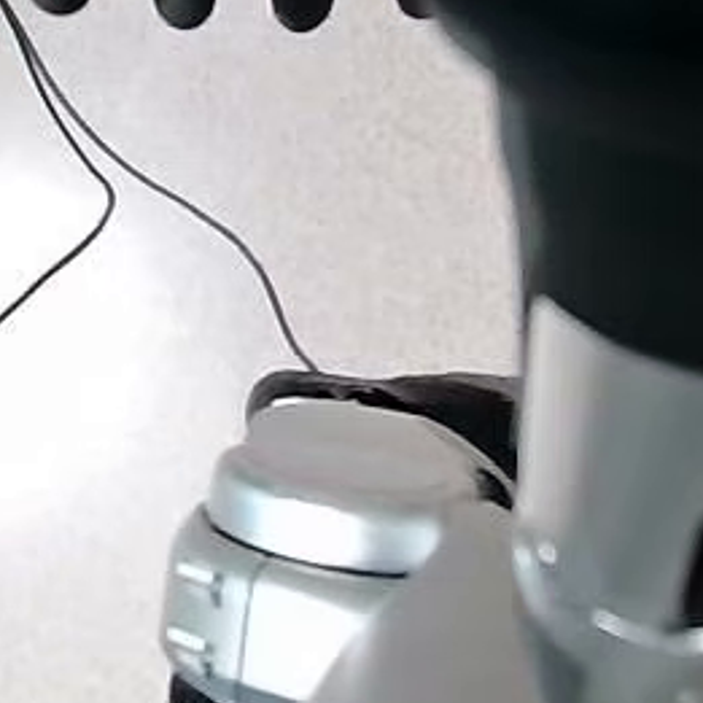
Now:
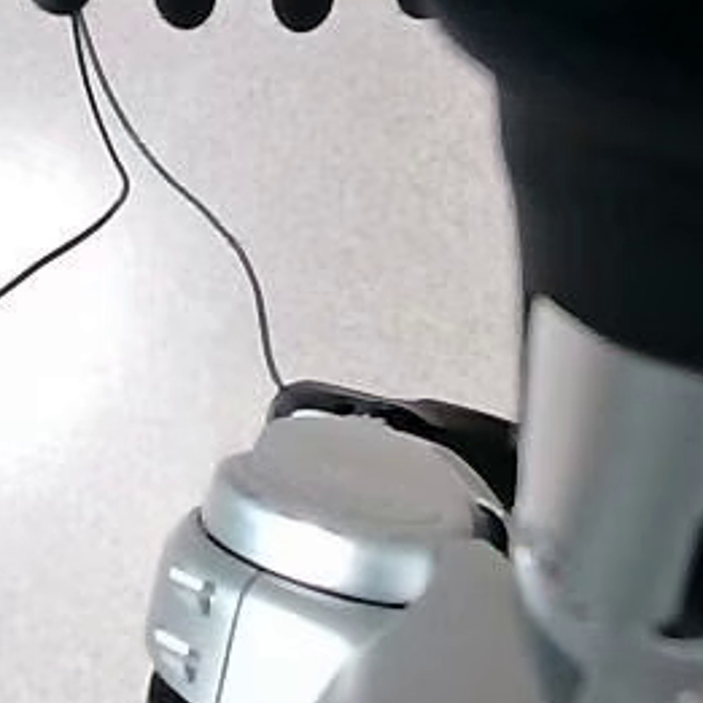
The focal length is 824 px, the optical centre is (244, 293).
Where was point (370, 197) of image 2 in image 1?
[322, 181]
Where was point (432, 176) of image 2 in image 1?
[381, 152]
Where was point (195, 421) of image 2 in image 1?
[176, 427]
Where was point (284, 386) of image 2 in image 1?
[263, 378]
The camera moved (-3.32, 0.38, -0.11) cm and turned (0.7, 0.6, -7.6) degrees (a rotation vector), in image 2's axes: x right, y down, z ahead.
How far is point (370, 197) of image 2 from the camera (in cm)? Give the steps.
In image 1: (322, 181)
Lens distortion: small
Corrected for the turn = (322, 181) rotated by (-0.7, -0.6, 7.6) degrees = (327, 202)
Shift in x = 327 - 370 = -43 px
Pixels from centre = 327 - 244 = 83 px
Depth = (focal length · move right - pixels from centre · move ahead) / shift = (824 · (-3.32) - 83 · (-0.11)) / (-43) = (-2735.68 - (-9.13)) / (-43) = -2726.55 / (-43) = 63.4 cm
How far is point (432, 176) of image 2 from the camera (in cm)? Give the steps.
In image 1: (381, 152)
Lens distortion: small
Corrected for the turn = (381, 152) rotated by (-0.7, -0.6, 7.6) degrees = (389, 181)
Shift in x = 389 - 432 = -43 px
Pixels from centre = 389 - 244 = 145 px
Depth = (focal length · move right - pixels from centre · move ahead) / shift = (824 · (-3.32) - 145 · (-0.11)) / (-43) = (-2735.68 - (-15.95)) / (-43) = -2719.73 / (-43) = 63.2 cm
